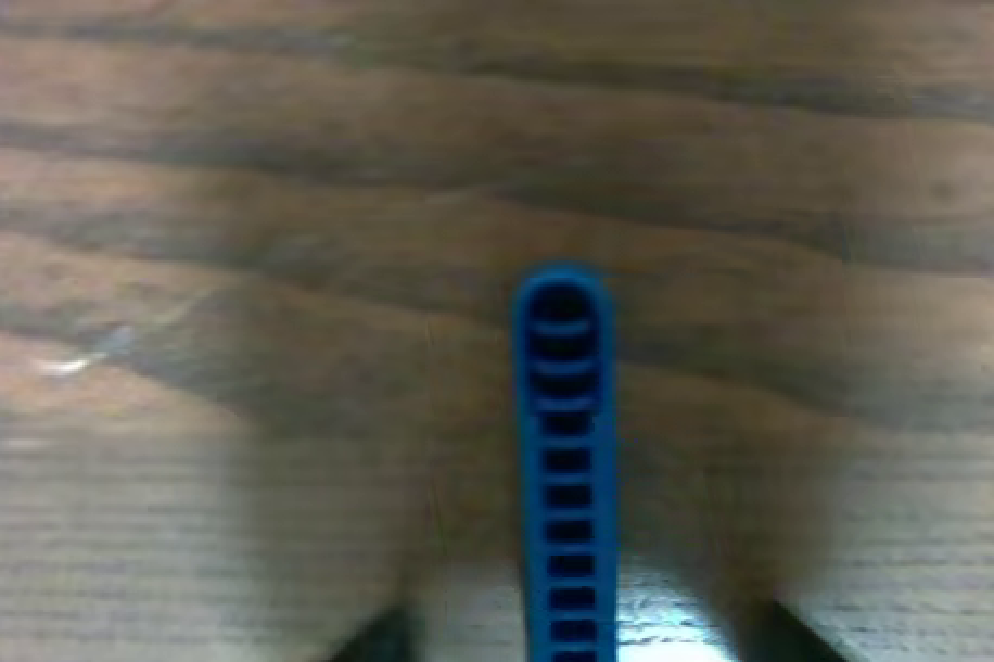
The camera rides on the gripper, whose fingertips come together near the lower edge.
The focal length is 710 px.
Distance the end effector must still advance to come level with the ribbed blue razor handle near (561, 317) in cm? Answer in JSON. -> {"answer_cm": 0.9}
Is the ribbed blue razor handle on the gripper's line, within 2 cm? Answer in JSON. -> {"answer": false}
